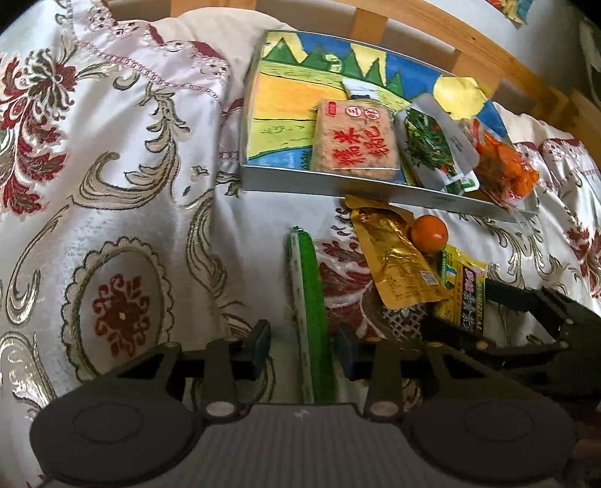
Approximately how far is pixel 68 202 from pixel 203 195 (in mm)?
93

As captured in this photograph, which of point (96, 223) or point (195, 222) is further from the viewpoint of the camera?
point (195, 222)

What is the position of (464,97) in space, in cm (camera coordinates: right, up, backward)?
(26.2, 26.3, -33.5)

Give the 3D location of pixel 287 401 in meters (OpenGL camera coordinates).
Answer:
(-0.008, -0.076, -0.137)

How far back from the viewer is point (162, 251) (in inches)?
5.91

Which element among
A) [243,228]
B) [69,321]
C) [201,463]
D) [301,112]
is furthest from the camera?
[301,112]

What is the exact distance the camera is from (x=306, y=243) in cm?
18.2

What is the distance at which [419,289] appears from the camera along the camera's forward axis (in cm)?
18.4

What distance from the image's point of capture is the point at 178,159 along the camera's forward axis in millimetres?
174

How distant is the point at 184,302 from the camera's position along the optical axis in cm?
14.8

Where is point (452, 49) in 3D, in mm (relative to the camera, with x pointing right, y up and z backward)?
(255, 358, -316)

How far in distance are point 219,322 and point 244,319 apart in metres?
0.015

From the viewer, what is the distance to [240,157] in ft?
0.657

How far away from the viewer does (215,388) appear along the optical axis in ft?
0.219

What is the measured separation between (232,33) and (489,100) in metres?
0.392

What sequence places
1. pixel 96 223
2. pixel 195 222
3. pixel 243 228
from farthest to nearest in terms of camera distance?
pixel 243 228 > pixel 195 222 > pixel 96 223

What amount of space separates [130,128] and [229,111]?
0.105 m

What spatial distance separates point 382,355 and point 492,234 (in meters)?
0.253

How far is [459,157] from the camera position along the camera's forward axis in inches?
8.44

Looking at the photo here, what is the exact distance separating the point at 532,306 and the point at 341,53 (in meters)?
0.378

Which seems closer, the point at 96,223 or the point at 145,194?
the point at 96,223

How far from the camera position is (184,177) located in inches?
6.90

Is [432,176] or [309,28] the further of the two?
[309,28]
